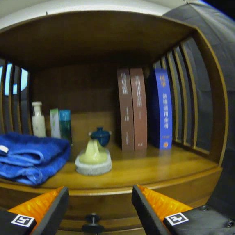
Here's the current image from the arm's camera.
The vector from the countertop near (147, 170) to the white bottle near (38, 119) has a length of 36 centimeters.
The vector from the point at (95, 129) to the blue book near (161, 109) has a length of 27 centimeters.
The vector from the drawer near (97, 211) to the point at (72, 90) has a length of 47 centimeters.
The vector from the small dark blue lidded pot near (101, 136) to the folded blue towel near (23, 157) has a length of 24 centimeters.
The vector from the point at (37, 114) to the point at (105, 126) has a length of 26 centimeters.
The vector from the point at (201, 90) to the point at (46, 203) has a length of 98 centimeters.
